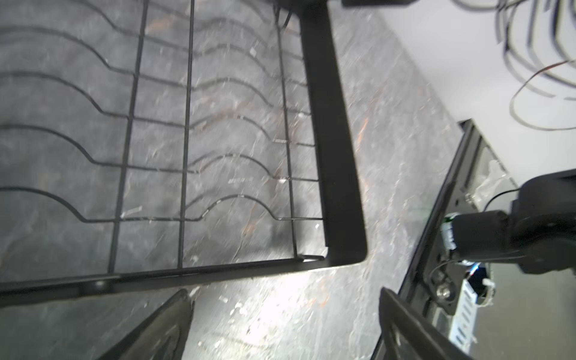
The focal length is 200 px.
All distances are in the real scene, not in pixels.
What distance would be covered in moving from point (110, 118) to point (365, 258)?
231 mm

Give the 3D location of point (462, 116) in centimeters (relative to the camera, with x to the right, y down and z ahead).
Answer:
(40.6, -14.1, 46.1)

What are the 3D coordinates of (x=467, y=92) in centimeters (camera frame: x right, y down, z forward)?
(39.2, -18.0, 43.3)

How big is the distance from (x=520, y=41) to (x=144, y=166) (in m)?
0.598

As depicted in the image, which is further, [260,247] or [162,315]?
[260,247]

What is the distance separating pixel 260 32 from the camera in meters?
0.249

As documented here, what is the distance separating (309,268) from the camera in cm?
18.2

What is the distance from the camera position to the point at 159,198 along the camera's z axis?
0.518 ft

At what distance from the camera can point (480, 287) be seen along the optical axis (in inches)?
11.76

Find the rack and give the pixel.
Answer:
[333,156]

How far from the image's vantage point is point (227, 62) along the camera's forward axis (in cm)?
21.7

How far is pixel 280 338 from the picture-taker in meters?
0.175

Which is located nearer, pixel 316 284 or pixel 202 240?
pixel 202 240

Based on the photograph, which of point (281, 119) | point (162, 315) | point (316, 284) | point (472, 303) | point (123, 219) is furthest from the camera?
point (472, 303)

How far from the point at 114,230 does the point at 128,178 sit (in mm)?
36

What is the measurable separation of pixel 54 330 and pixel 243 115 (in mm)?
196

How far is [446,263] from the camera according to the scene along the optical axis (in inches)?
10.67

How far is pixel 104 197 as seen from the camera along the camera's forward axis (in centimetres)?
14.4
